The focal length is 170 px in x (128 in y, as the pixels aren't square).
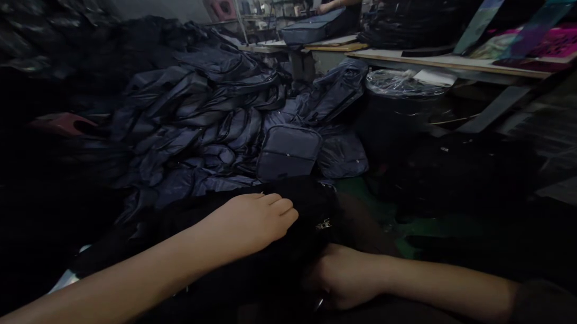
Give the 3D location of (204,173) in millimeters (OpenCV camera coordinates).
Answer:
(-519, 91, 1090)

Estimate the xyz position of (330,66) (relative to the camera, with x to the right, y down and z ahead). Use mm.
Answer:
(273, -819, 1024)

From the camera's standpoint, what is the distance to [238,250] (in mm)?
168

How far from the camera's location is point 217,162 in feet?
3.743

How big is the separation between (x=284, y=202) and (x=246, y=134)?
100.6cm

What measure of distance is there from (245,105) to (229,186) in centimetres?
74.6

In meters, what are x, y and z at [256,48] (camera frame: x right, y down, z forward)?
(-0.282, -1.325, 1.436)

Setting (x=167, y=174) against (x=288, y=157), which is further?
(x=167, y=174)

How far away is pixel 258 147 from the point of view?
113.1 centimetres

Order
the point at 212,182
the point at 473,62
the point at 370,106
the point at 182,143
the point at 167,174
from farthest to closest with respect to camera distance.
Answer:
the point at 167,174 → the point at 182,143 → the point at 212,182 → the point at 370,106 → the point at 473,62

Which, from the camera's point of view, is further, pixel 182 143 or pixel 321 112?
pixel 182 143

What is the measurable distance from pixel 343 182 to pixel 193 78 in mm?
1240

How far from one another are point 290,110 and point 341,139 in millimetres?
478

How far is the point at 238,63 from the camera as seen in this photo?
1098mm

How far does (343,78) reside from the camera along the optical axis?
74.4 centimetres

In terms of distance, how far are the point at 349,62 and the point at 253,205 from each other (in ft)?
3.347

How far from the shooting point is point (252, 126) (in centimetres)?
114.8

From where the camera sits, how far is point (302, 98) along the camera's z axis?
1.182 metres

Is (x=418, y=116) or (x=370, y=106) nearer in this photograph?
(x=418, y=116)

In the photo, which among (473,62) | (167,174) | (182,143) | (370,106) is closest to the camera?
(473,62)

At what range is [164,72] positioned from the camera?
1039 mm

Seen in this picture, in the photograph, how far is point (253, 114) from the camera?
1.189 meters

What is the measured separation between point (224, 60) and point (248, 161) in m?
0.918
